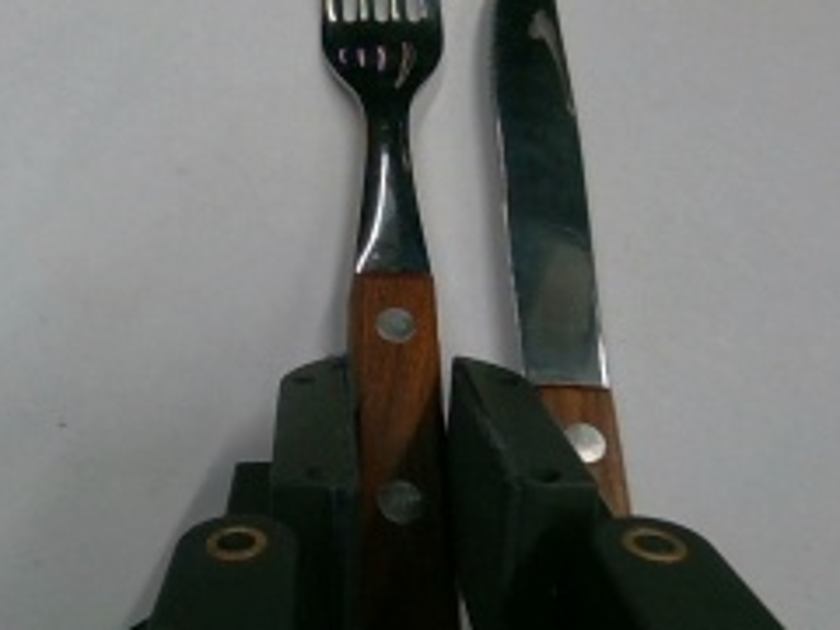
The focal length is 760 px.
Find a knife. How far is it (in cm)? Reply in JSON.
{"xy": [547, 211], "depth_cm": 13.1}
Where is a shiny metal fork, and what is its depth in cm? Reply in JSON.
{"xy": [400, 8], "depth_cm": 15.3}
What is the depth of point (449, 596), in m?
0.09
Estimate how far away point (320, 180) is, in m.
0.14
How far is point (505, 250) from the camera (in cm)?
13.2
